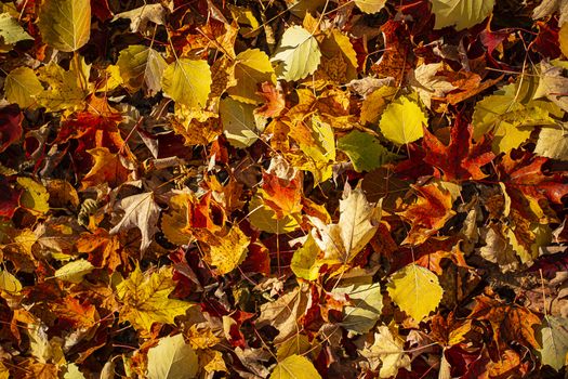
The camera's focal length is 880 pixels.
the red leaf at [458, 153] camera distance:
1.04 metres.
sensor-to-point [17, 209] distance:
1.16 metres.
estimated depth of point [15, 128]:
1.15 metres.
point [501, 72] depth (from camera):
1.06 metres.
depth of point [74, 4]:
1.09 metres.
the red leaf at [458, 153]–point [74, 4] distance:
0.50 metres.
